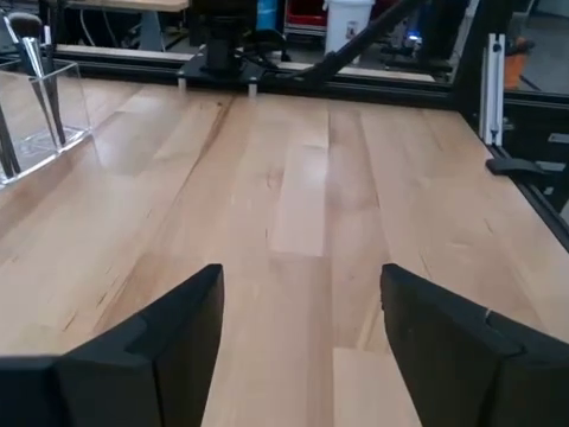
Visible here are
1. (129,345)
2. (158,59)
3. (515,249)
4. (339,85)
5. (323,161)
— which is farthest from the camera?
(158,59)

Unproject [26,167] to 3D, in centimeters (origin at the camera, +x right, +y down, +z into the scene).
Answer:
(-25.0, -4.4, 35.9)

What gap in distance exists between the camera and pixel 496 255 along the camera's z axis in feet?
1.035

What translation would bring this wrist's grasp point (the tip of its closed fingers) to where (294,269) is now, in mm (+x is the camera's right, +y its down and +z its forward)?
(2, 21, 173)

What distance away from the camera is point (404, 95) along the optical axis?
0.576m

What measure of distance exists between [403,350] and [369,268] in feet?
0.665

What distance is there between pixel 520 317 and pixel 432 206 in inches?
5.11

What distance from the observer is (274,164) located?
41.0 centimetres

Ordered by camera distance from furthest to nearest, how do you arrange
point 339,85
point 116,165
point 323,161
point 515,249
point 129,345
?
point 339,85
point 323,161
point 116,165
point 515,249
point 129,345

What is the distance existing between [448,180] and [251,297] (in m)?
0.262

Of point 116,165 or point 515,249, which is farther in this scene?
point 116,165

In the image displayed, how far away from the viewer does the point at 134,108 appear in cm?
50.2

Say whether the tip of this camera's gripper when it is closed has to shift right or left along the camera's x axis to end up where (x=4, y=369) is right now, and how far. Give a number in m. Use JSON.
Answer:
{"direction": "left", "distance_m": 0.031}

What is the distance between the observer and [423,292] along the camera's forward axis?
0.086 meters

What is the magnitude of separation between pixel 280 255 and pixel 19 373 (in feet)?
0.862

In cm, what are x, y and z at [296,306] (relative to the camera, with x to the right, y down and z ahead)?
(0.8, 6.2, 25.6)

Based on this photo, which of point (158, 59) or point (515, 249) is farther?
point (158, 59)

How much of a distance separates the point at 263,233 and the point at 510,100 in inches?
18.24

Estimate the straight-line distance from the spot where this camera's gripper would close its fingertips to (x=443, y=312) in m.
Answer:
0.043

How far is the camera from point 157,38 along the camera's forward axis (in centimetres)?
197.9

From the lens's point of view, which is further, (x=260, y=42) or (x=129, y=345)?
(x=260, y=42)

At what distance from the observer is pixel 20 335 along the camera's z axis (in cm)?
21.6

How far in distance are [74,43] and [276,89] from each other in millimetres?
1746

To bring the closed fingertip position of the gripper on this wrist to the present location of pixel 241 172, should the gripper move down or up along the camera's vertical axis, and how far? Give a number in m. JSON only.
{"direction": "up", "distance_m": 0.062}

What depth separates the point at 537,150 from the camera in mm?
584

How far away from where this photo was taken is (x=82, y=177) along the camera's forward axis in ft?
1.182

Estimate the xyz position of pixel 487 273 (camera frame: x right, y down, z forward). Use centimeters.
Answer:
(15.4, 4.6, 29.7)
